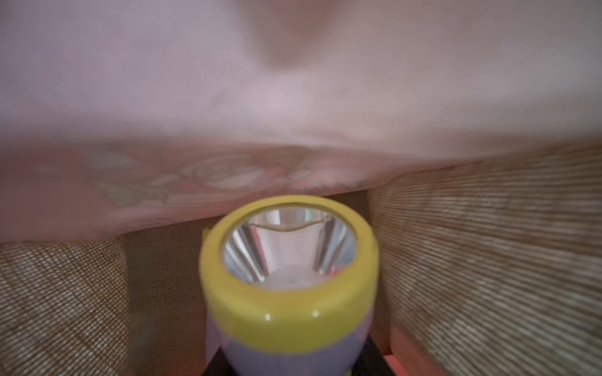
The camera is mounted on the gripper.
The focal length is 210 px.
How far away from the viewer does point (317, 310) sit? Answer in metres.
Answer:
Its depth is about 0.057 metres.
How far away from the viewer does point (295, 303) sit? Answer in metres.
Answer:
Its depth is about 0.058 metres.
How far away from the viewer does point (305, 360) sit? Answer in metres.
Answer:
Its depth is about 0.058 metres.
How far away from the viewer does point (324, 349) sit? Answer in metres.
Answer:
Its depth is about 0.058 metres.
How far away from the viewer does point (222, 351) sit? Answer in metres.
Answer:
Its depth is about 0.067 metres.
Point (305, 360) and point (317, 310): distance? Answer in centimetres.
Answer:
They're about 1.4 centimetres apart.
